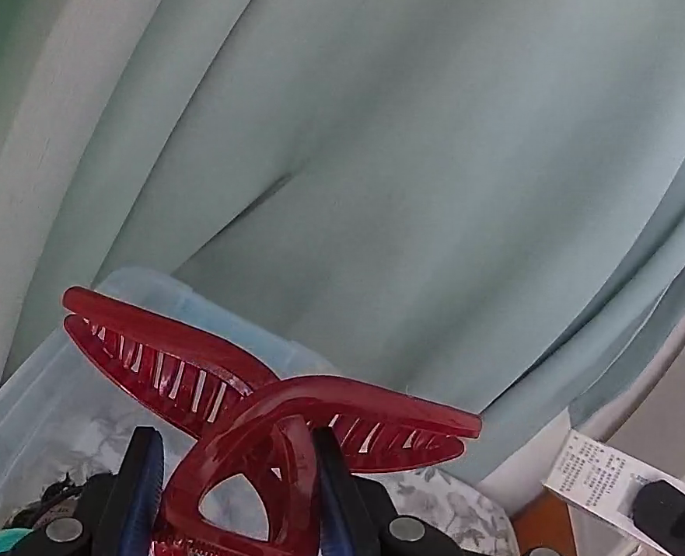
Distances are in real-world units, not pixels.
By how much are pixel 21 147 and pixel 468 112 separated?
1.133 ft

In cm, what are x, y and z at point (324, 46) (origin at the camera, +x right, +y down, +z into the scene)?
(-0.6, -19.5, 37.3)

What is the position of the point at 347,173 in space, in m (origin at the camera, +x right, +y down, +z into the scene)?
(0.006, -0.093, 0.423)

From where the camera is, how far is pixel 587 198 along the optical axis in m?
0.45

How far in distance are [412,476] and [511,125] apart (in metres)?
0.46

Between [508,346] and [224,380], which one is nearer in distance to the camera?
[224,380]

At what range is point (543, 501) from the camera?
640 millimetres

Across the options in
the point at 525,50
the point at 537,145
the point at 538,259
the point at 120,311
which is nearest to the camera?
the point at 120,311

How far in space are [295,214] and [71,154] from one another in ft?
0.84

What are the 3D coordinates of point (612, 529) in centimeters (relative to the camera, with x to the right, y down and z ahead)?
(37.9, 30.7, 49.5)

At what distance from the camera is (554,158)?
16.91 inches

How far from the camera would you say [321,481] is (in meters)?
0.10

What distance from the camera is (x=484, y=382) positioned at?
0.54 metres

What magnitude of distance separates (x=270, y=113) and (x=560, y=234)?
309 millimetres

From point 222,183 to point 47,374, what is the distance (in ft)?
0.78

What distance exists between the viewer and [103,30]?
7.25 inches

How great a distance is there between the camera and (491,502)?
66.4 centimetres

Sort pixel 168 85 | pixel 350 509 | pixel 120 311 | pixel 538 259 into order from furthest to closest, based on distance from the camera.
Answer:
1. pixel 538 259
2. pixel 168 85
3. pixel 120 311
4. pixel 350 509

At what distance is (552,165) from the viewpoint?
43.4 cm

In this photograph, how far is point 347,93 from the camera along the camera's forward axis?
41.2 cm

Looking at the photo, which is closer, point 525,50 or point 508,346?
point 525,50

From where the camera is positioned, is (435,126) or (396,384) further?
(396,384)

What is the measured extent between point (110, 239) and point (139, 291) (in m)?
0.05
